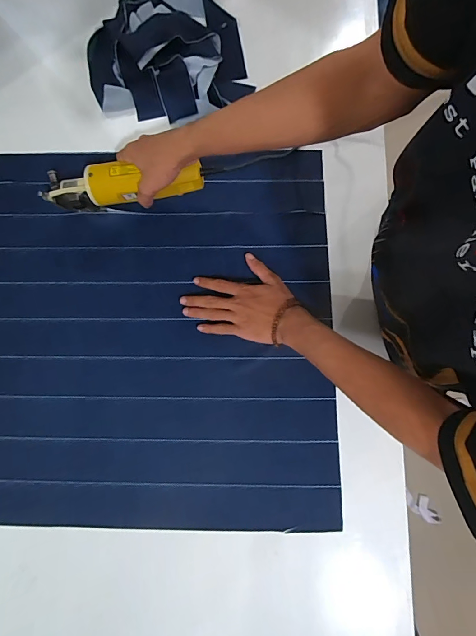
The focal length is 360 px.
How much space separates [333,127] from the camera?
0.40 meters

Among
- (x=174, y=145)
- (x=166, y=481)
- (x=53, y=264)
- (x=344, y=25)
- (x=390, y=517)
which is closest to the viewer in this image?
(x=174, y=145)

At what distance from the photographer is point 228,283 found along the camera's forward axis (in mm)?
554

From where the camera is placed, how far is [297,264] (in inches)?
22.90

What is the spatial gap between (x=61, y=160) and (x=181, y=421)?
0.50 meters

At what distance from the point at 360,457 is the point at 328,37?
1.07m

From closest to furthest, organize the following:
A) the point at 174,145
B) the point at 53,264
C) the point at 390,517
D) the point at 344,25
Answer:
the point at 174,145 < the point at 53,264 < the point at 344,25 < the point at 390,517

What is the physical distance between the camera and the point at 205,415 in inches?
21.58

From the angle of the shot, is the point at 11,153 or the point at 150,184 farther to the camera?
the point at 11,153

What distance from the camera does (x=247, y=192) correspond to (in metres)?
0.60

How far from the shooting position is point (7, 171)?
0.62m

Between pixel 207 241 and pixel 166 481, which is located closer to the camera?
pixel 166 481

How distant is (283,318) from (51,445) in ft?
1.27

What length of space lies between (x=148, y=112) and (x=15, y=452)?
0.59 metres

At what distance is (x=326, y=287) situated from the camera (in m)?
0.58

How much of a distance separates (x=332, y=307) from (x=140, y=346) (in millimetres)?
309

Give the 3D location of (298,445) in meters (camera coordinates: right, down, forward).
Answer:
(0.088, 0.185, 0.538)

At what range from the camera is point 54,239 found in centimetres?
59.3

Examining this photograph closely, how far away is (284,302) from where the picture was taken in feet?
1.72

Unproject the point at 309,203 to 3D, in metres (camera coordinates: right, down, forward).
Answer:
(0.119, -0.192, 0.591)

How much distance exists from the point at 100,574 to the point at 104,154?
96.8cm

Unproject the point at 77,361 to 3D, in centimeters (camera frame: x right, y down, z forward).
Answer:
(-24.9, 6.5, 56.0)

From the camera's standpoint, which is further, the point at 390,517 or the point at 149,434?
the point at 390,517
